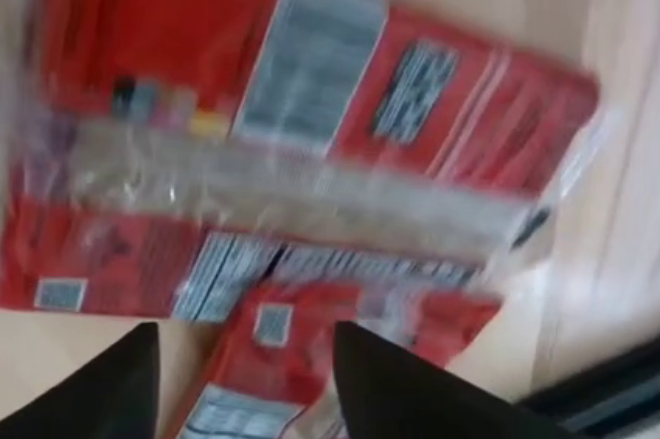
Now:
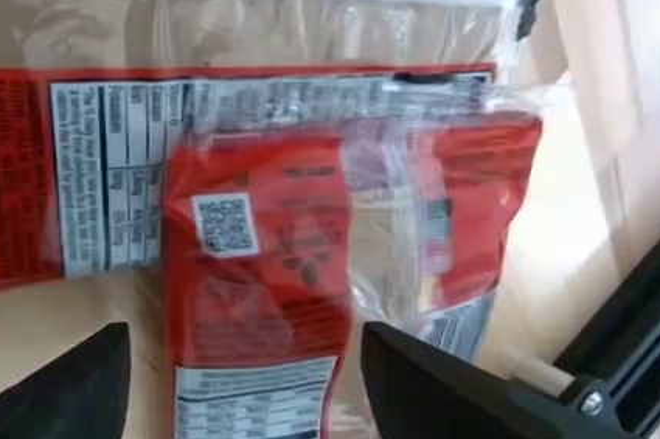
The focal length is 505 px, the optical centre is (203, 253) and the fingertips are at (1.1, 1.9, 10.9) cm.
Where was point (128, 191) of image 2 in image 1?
[224, 289]
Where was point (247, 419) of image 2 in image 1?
[236, 421]
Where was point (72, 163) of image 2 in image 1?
[200, 270]
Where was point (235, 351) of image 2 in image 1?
[246, 385]
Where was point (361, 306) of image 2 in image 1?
[330, 386]
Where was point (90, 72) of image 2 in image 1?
[233, 230]
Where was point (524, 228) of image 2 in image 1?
[462, 360]
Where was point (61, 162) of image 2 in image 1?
[195, 269]
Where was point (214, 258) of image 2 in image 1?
[258, 339]
